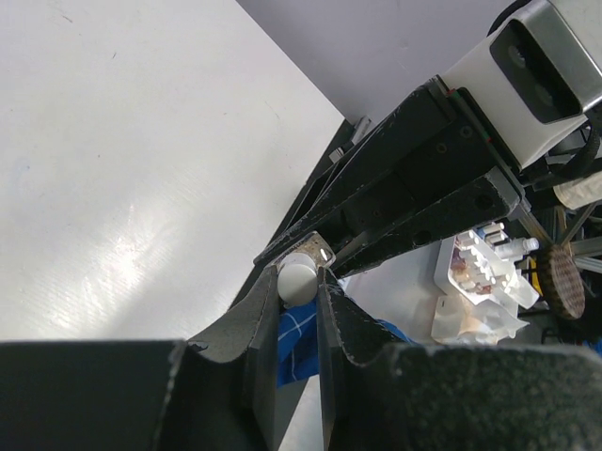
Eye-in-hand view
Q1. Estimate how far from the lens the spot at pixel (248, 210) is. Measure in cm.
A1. 58.7

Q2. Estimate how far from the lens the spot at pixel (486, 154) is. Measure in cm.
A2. 17.1

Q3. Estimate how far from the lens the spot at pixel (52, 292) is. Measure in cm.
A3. 40.9

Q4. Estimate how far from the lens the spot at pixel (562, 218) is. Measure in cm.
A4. 262.7

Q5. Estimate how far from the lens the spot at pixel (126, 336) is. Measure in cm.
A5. 44.1

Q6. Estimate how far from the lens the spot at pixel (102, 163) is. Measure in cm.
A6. 47.5

